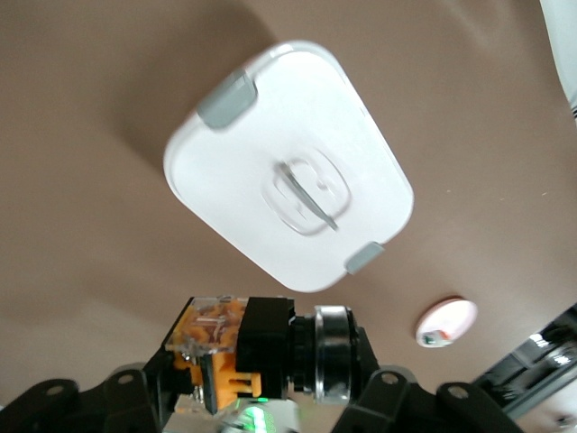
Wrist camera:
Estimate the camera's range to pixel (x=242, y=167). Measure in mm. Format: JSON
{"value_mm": 406}
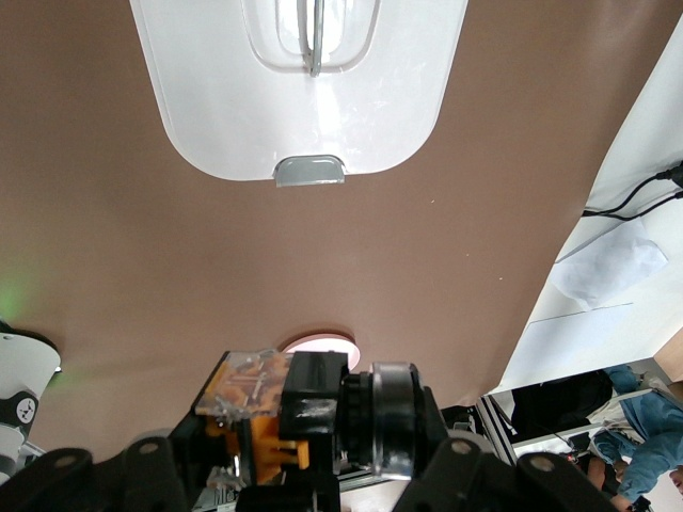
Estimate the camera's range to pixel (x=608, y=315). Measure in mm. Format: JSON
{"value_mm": 1085}
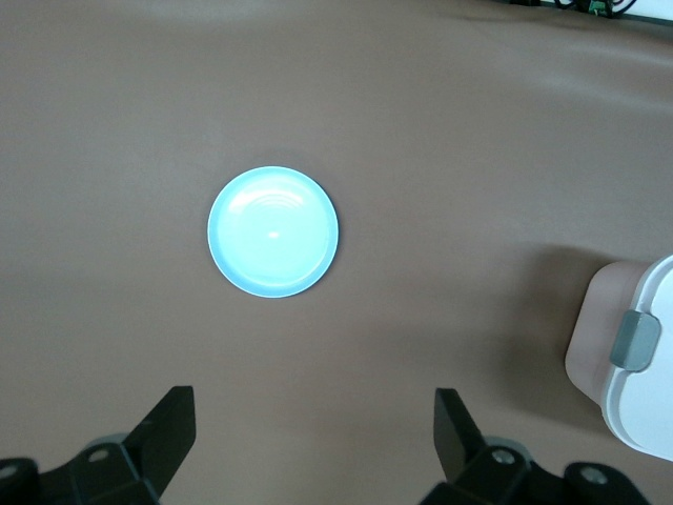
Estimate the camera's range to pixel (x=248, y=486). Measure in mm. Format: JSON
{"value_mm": 621}
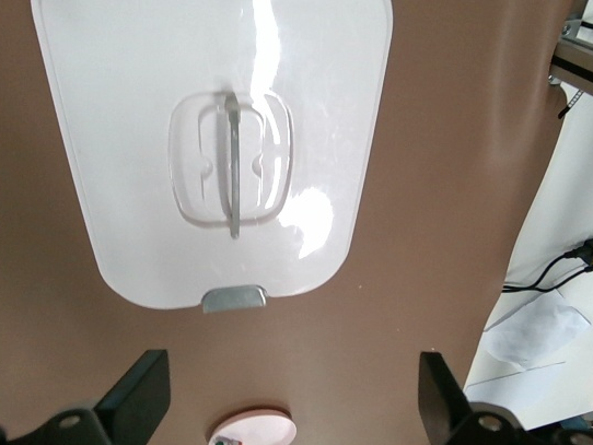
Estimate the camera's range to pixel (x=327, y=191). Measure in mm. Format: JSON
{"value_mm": 382}
